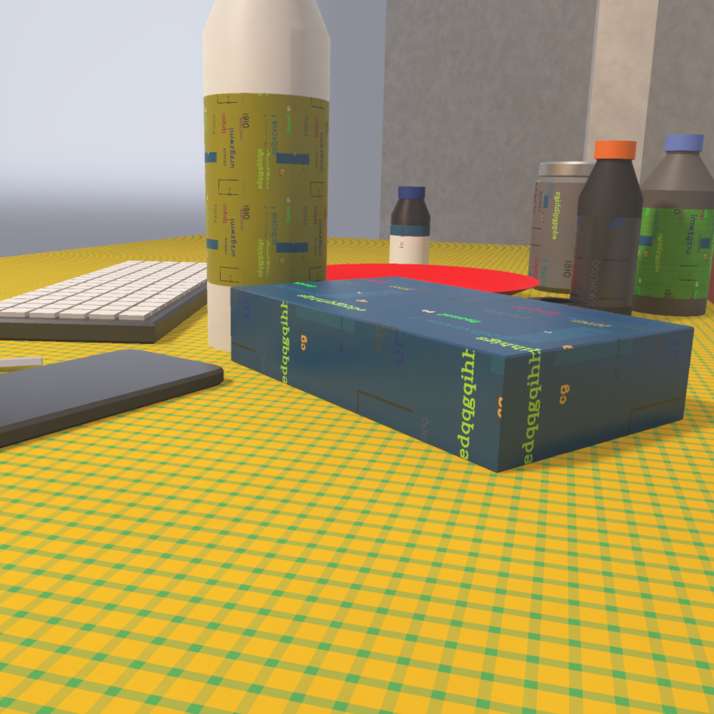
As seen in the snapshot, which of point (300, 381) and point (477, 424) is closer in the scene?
point (477, 424)

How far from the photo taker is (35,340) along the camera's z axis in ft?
1.56

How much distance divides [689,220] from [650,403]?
0.36 m

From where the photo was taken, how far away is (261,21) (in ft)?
1.36

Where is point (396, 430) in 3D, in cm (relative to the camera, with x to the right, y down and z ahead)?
(1.7, 3.1, 31.8)

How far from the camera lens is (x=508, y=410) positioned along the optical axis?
26.9 centimetres

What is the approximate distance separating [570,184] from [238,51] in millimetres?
418

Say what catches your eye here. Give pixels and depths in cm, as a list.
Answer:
- bottle (608, 230): 56.8 cm

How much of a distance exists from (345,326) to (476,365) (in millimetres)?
82

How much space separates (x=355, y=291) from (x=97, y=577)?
25.0 cm

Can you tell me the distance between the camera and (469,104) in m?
5.31

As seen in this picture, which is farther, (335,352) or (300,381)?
(300,381)

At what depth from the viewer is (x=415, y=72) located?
18.748 ft

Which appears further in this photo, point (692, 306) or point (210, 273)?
point (692, 306)

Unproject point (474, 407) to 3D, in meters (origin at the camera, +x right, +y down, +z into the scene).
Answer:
(0.043, 0.019, 0.278)

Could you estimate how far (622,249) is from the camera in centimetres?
57.0

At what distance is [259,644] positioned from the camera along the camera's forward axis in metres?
0.17

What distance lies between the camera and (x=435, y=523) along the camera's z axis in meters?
0.23
